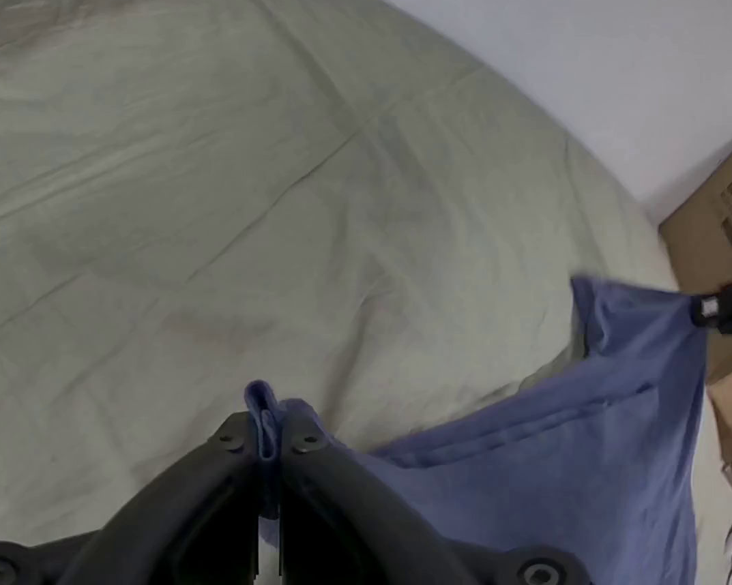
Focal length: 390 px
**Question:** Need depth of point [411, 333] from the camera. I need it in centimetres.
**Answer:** 27.7 centimetres.

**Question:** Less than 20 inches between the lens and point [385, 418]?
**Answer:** Yep.

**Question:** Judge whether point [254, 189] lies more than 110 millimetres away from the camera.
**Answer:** Yep.

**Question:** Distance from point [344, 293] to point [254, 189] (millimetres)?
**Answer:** 101 millimetres.

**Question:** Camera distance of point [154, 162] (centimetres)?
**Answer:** 23.6 centimetres.

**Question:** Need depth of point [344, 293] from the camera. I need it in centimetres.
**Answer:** 26.3 centimetres.

